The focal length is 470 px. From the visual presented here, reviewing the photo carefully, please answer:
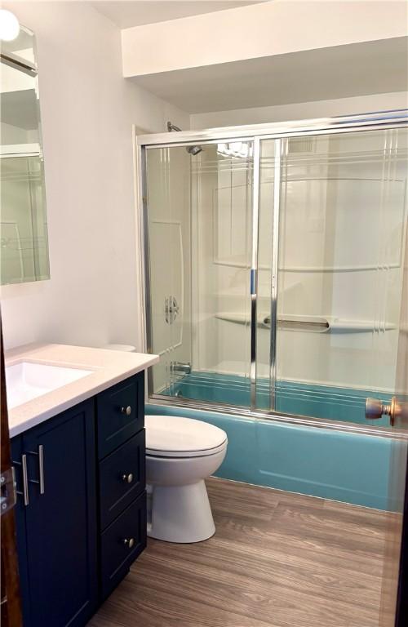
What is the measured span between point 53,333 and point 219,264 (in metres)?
1.45

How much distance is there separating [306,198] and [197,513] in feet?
6.79

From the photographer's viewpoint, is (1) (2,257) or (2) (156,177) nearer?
(1) (2,257)

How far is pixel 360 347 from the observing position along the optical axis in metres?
3.14

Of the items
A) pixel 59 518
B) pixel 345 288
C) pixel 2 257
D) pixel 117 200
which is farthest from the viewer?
pixel 345 288

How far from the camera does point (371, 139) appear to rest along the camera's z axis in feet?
9.32

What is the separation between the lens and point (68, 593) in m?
1.41

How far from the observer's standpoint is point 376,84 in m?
2.75

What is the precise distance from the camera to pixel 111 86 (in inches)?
95.6

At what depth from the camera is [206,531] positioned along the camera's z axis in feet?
6.88

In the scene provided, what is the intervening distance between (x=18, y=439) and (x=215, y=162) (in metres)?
2.25

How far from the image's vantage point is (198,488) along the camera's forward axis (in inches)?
82.2

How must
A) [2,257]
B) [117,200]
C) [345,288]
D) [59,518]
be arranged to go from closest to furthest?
[59,518] < [2,257] < [117,200] < [345,288]

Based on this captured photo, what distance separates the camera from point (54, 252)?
2.06 metres

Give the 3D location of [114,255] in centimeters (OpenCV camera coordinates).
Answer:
(-48, -31, 255)

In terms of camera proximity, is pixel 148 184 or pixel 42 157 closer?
pixel 42 157

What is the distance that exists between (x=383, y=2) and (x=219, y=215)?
1509mm

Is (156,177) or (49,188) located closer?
(49,188)

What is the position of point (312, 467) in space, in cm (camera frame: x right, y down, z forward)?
(57, 80, 245)

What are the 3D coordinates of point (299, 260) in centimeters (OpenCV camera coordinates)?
(64, -36, 319)

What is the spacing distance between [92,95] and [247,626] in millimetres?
2320

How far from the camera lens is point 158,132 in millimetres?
2941

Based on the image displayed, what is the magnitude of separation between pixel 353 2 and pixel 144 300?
183 centimetres
